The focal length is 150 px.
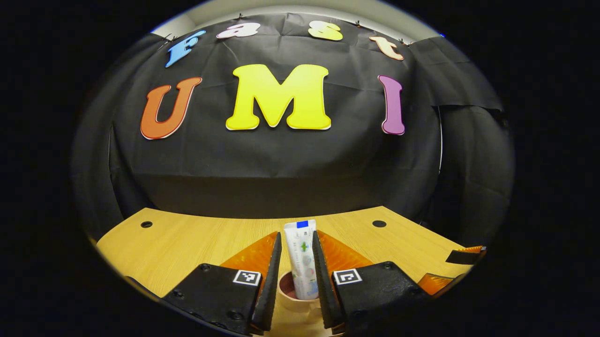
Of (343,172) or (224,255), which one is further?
(343,172)

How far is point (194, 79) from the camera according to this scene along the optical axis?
35.3 cm

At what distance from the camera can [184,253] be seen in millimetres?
228

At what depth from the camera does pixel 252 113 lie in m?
0.423

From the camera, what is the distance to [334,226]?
427 millimetres

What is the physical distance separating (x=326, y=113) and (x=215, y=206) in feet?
1.696

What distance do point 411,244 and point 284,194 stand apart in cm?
43.1

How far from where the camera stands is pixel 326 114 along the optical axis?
46.7cm

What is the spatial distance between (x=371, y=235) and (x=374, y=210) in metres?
0.188

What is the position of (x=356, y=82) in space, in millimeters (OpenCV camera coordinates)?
(231, -412, 461)

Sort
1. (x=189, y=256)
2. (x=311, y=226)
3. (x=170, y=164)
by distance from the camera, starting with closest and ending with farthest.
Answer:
(x=311, y=226), (x=189, y=256), (x=170, y=164)

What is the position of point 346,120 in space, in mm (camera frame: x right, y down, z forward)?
(171, -210, 479)

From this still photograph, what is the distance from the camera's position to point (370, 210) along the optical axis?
52.1cm

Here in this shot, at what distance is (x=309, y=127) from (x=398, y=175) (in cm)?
39.6

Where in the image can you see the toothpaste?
[302,260]

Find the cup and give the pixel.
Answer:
(287, 292)

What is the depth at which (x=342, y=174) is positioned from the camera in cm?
50.1

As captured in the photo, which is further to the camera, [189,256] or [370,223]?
[370,223]

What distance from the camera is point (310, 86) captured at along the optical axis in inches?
17.37
